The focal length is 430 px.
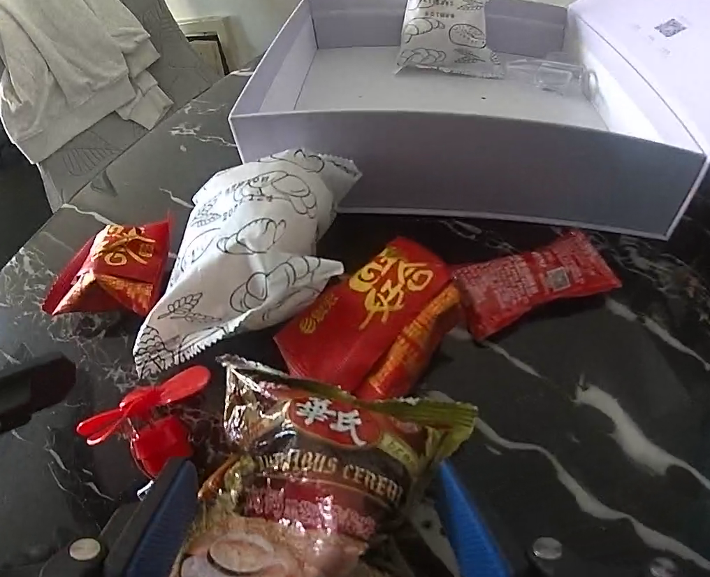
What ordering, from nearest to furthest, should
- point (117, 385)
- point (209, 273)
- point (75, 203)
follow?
point (209, 273)
point (117, 385)
point (75, 203)

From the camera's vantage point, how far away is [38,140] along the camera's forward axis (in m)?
0.594

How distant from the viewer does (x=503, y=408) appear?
14.5cm

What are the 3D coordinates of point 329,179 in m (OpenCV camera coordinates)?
(-0.010, -0.045, 0.175)

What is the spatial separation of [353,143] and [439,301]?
0.078 metres

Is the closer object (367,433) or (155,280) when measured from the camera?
(367,433)

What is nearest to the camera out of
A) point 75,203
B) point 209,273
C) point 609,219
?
point 209,273

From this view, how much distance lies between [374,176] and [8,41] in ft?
2.622

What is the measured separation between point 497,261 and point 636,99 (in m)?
0.156

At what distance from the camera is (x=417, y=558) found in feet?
0.383

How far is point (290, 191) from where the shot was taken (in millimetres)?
151

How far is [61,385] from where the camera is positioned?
11.5 cm

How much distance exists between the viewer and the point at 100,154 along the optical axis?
0.693 metres

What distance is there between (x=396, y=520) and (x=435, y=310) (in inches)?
2.75

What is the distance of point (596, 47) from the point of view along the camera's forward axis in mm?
243

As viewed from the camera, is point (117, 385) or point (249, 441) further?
point (117, 385)

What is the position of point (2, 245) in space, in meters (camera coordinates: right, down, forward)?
(-0.716, -0.120, 0.665)

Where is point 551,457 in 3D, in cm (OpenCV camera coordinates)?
(7.1, 5.7, 13.3)

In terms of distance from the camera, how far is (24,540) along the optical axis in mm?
119

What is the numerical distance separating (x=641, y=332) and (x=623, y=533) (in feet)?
0.284

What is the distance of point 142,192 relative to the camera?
0.804ft

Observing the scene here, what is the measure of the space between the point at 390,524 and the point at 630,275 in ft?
0.527

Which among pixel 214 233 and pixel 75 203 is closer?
pixel 214 233
